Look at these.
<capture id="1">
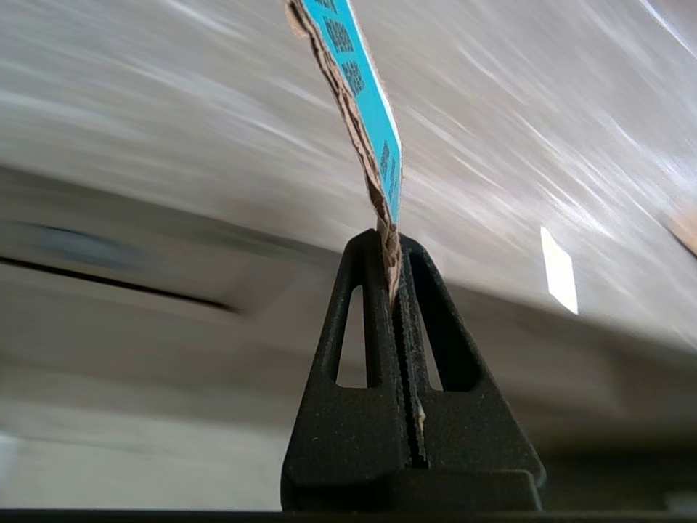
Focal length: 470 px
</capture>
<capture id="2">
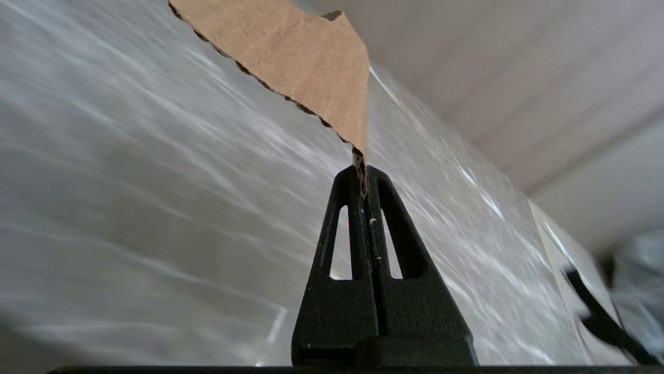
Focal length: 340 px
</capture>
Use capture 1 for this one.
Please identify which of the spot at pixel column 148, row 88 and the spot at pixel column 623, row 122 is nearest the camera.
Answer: spot at pixel column 148, row 88
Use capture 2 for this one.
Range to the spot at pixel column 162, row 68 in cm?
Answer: 23.2
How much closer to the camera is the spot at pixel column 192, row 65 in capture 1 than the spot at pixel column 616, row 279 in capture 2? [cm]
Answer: 28.6
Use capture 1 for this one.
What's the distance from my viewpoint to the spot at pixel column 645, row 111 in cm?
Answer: 51.8
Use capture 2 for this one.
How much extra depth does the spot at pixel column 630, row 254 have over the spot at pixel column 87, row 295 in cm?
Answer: 43.8
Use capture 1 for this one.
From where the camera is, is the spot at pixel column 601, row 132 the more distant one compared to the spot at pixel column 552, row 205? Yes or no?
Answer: yes
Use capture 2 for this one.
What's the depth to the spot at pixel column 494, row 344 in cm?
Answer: 27.5
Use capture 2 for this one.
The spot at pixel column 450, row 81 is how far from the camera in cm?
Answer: 50.8
